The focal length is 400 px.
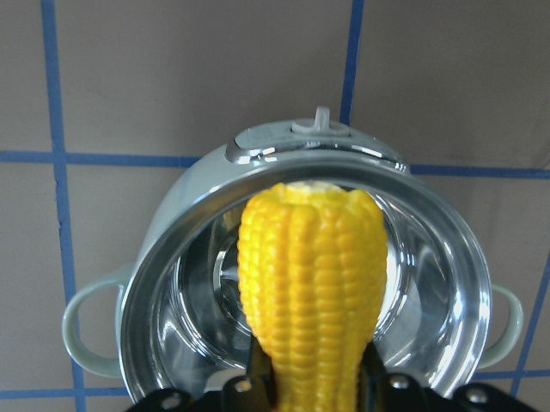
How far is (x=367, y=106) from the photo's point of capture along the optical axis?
35.9cm

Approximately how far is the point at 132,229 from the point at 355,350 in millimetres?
278

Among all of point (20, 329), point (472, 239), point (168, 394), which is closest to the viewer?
point (168, 394)

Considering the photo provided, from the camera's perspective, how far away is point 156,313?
25.1cm

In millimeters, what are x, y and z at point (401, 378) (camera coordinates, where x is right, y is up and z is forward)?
(35, -50, 114)

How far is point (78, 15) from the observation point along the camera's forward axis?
31.2 cm

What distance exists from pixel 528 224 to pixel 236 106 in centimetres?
32.1

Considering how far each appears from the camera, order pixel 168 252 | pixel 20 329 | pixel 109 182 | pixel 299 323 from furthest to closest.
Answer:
pixel 20 329, pixel 109 182, pixel 168 252, pixel 299 323

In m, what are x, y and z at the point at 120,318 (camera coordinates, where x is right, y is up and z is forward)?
(-0.097, -0.069, 0.244)

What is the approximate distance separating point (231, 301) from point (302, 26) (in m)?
0.242

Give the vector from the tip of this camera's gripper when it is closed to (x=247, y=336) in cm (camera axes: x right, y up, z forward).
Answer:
(-3.9, -5.7, 18.7)

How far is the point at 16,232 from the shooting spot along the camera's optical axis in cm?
35.1

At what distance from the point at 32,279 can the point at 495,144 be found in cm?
45.4

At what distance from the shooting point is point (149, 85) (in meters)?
0.332

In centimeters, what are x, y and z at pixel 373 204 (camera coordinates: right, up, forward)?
(3.4, 0.0, 14.4)

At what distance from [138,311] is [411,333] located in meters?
0.220

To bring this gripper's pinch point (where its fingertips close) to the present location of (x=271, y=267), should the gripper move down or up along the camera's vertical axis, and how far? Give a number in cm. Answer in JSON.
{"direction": "up", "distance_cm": 3.7}

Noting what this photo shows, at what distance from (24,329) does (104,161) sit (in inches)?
7.19

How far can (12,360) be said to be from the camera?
0.382 meters

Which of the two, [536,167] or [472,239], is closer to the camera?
[472,239]

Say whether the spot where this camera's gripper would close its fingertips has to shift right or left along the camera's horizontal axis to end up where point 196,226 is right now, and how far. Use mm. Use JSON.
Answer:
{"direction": "left", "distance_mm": 60}

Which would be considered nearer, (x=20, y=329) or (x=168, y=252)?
(x=168, y=252)

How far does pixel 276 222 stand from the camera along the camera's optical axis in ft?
0.442

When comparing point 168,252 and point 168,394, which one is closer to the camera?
point 168,394

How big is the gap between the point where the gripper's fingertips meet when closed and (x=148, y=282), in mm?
118

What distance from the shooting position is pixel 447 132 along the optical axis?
1.229 feet

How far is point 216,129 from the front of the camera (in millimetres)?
348
